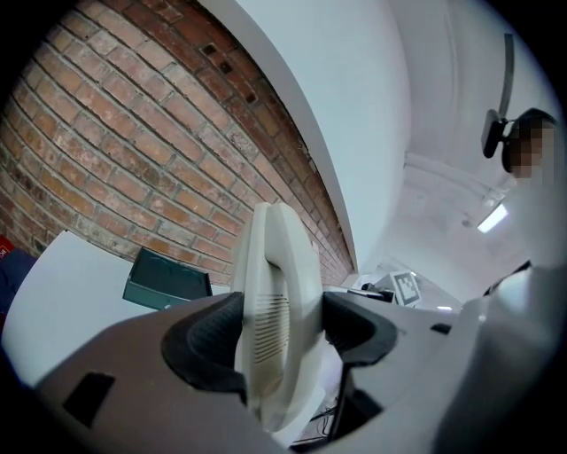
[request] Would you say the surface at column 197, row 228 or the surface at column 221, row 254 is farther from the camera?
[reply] the surface at column 221, row 254
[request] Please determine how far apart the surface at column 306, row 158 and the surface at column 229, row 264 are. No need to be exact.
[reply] 569 millimeters
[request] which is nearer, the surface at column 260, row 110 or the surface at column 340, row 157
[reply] the surface at column 260, row 110
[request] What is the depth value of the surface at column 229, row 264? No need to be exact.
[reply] 543 millimeters
